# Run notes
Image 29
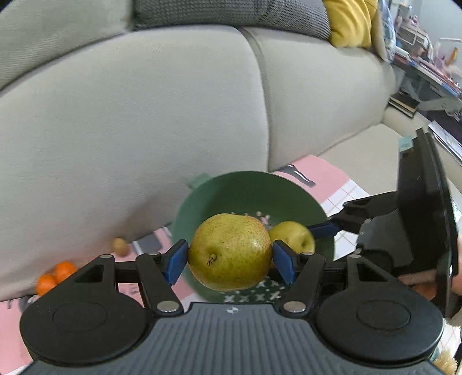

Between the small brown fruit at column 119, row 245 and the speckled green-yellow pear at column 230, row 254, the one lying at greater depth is the small brown fruit.
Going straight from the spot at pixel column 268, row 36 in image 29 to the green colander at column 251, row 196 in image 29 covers 13.0 in.
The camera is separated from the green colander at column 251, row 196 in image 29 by 12.6 in.
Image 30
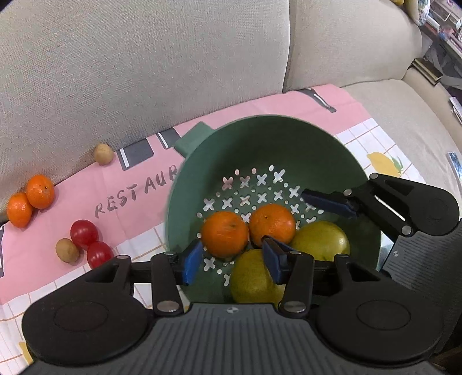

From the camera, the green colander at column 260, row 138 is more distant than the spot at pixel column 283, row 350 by 6.3 in.
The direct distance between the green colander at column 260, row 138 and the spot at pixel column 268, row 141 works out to 0.4 in.
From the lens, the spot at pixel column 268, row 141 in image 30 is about 8.1 in away.
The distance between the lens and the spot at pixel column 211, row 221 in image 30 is 7.6 in.
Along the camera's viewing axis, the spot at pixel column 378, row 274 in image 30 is 2.8 in out.
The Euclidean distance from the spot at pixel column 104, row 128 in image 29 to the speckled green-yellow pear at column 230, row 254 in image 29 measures 9.2 in.
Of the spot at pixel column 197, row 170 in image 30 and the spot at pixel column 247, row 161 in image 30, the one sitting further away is the spot at pixel column 247, row 161 in image 30.
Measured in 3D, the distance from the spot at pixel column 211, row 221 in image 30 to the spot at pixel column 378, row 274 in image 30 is 5.8 in.
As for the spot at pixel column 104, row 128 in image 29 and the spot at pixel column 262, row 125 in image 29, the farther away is the spot at pixel column 262, row 125 in image 29.
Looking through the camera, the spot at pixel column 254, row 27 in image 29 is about 13.5 in away.
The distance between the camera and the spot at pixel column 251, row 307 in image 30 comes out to 2.4 in.
